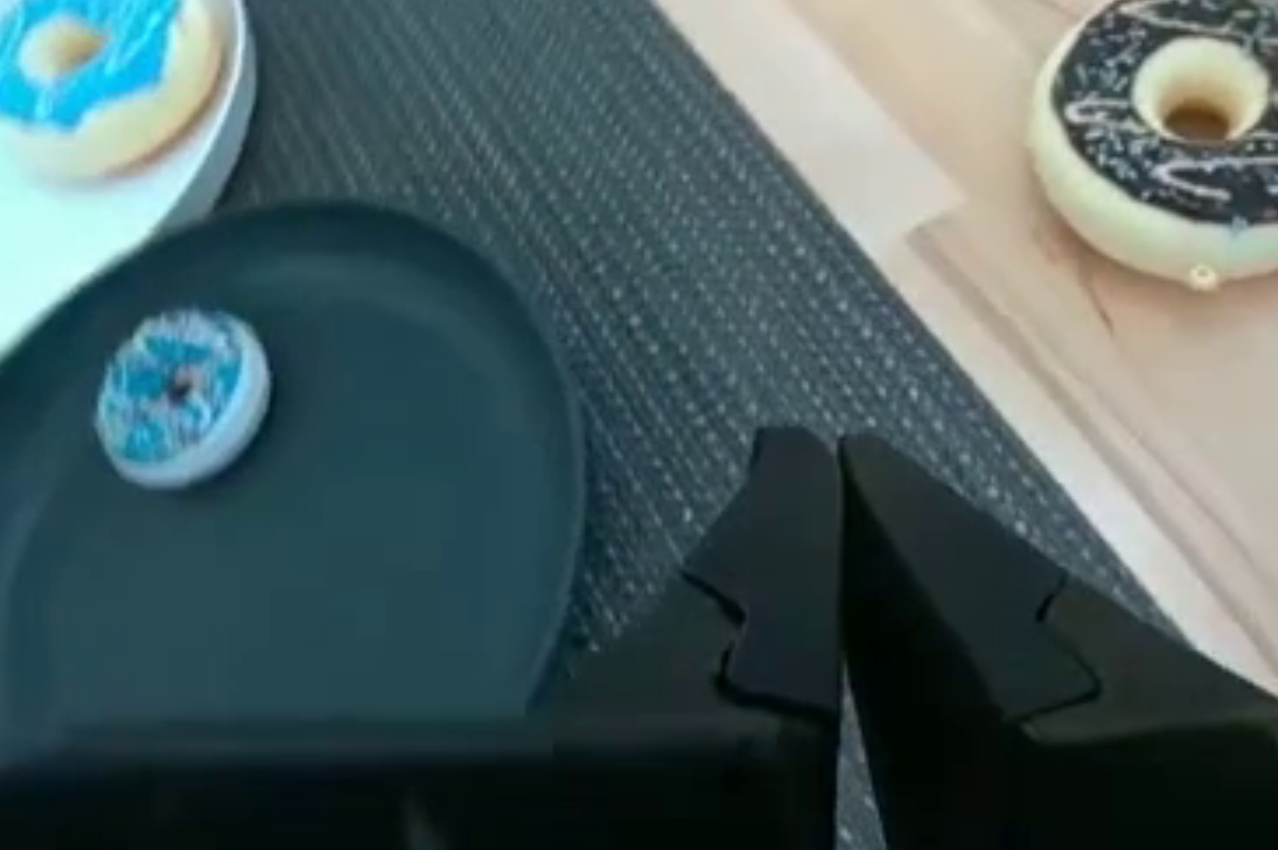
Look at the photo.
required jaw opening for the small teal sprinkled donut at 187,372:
49 millimetres.
